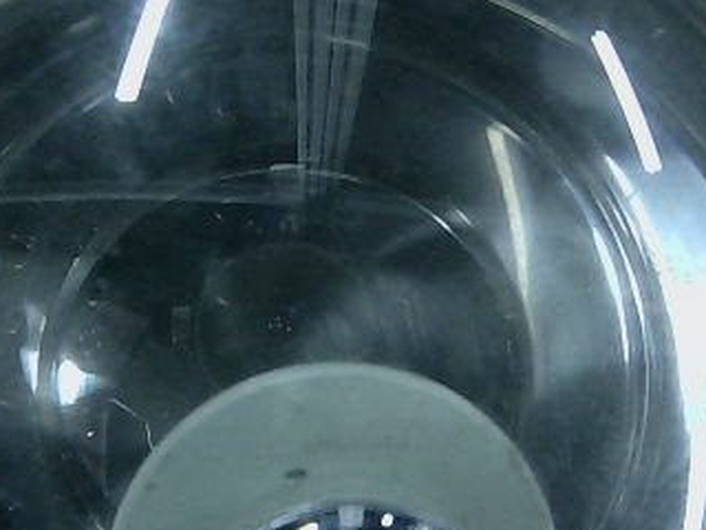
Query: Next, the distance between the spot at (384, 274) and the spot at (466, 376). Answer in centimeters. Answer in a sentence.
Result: My estimate is 3.7 cm.
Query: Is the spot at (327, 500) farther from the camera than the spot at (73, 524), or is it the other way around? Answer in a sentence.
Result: The farther one is the spot at (73, 524).
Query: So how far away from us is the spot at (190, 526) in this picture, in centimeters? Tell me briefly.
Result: Maybe 15.0 cm.
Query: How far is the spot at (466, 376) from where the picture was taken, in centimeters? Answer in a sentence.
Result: It's roughly 28.4 cm from the lens.
